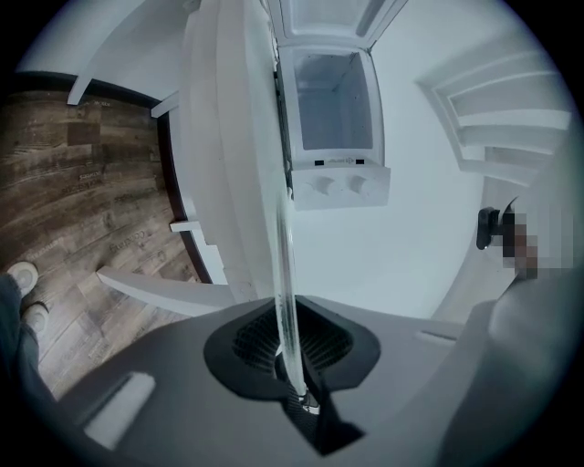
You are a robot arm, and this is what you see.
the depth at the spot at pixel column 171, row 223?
0.684 meters.
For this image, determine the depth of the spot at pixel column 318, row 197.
0.308 meters.
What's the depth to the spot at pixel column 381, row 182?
0.283 meters.
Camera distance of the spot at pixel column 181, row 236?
0.771 meters.
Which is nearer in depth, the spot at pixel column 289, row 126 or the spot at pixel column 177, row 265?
The spot at pixel column 289, row 126.
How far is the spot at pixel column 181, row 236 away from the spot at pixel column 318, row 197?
0.915 meters.
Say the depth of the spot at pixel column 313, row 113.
0.261 meters.
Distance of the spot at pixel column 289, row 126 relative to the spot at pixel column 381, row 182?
0.254 meters.
